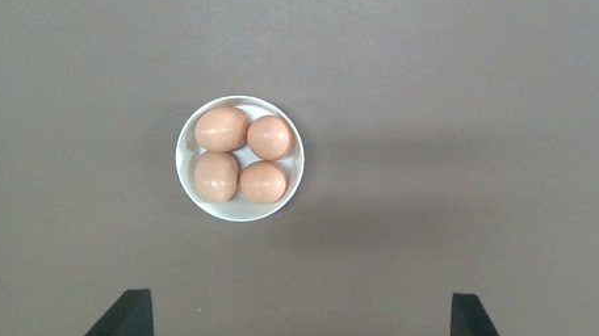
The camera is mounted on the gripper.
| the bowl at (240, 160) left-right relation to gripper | Left |
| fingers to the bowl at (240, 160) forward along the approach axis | 33cm |
